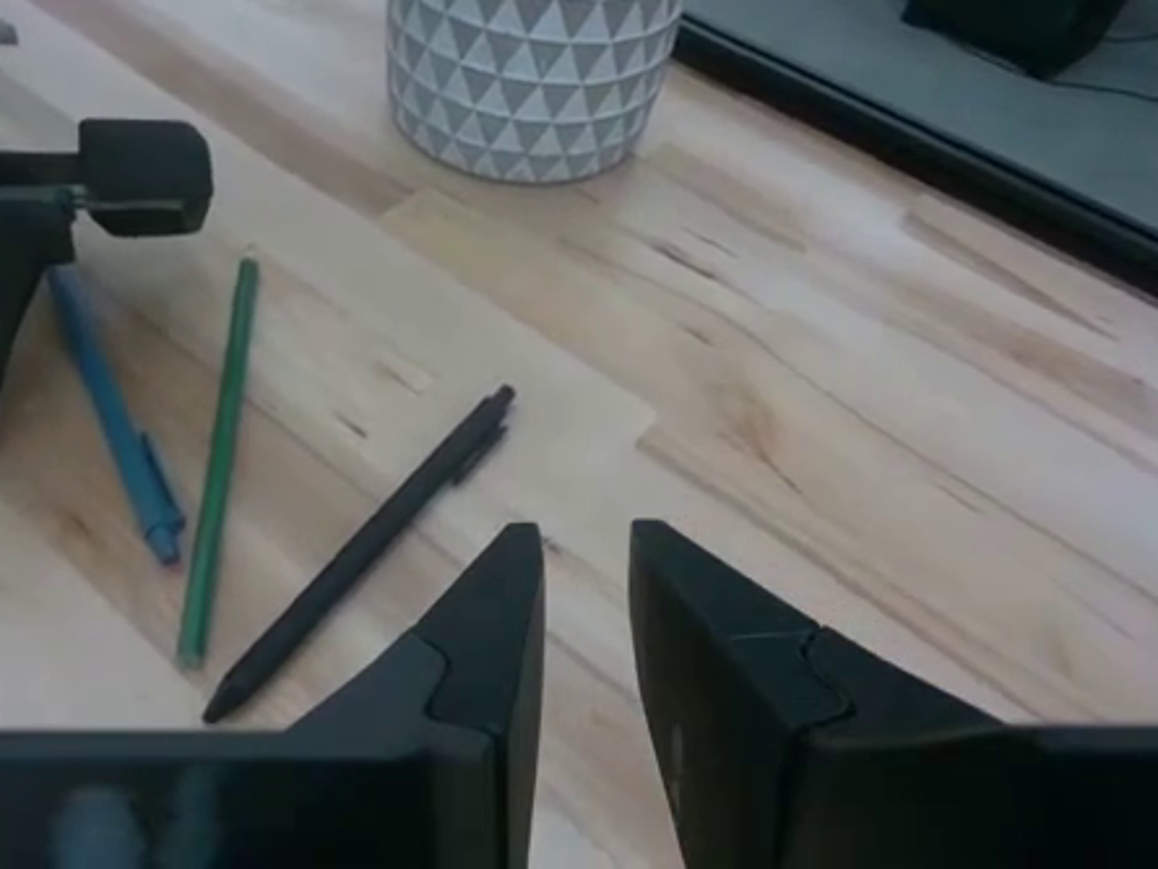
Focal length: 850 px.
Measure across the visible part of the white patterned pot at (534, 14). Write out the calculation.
Physical size ≈ 12.2 cm
Edges: (391, 58), (667, 58)
Apparent size = 667 − 391 = 276 px
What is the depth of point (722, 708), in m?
0.072
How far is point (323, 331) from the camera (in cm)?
32.2
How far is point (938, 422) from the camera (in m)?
0.329
